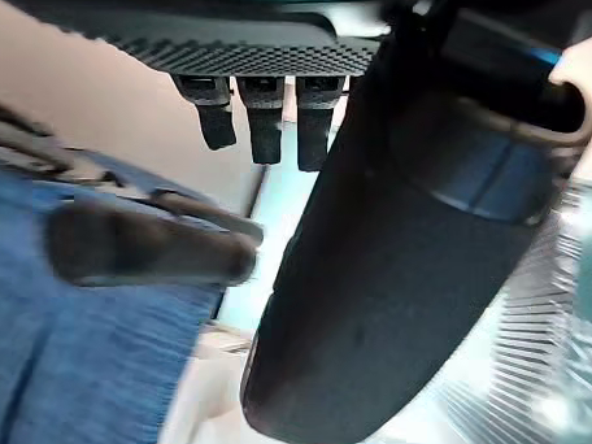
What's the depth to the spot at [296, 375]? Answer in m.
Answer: Depth: 0.078 meters.
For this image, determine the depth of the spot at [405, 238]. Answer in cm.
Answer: It's about 6.1 centimeters away.
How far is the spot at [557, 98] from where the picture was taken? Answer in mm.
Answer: Approximately 55 millimeters.
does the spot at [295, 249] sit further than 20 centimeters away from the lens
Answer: no
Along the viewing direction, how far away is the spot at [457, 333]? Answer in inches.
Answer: It's 2.7 inches away.
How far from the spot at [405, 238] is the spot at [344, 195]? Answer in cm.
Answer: Approximately 1.2 centimeters.
